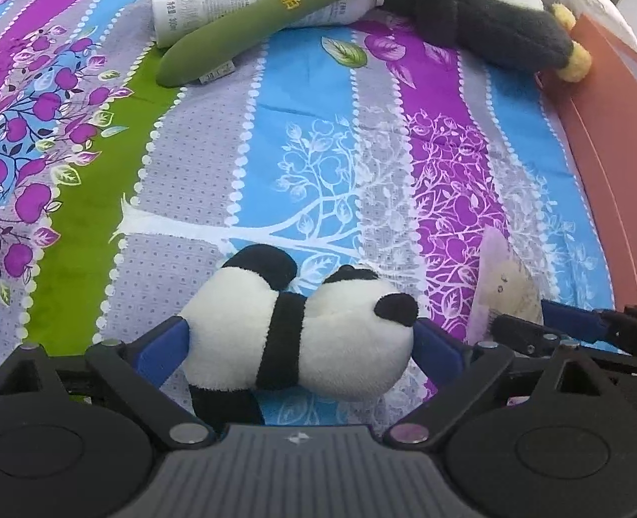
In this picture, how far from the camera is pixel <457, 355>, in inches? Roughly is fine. 4in or so.
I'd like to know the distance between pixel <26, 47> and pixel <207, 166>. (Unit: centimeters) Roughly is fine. It's about 25cm.
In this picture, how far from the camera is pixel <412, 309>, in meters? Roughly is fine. I'd estimate 0.14m.
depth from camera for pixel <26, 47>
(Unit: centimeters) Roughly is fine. It's about 23cm away.
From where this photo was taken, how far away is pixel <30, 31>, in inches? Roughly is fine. The depth is 10in.
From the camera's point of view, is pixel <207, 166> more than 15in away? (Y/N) N
